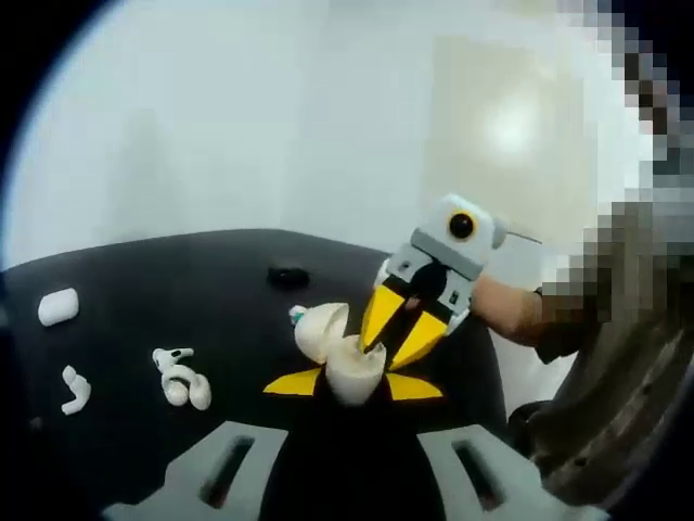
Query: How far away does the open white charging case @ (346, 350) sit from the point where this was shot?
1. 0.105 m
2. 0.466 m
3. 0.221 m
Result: 1
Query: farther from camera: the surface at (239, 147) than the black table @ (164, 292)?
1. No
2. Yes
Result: 2
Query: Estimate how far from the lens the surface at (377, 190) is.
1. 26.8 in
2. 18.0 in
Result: 1
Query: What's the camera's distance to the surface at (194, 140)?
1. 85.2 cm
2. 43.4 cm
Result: 2
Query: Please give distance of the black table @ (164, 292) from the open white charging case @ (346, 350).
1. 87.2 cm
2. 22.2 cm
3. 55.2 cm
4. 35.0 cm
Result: 2
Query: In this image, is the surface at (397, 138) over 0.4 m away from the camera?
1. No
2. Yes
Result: 2
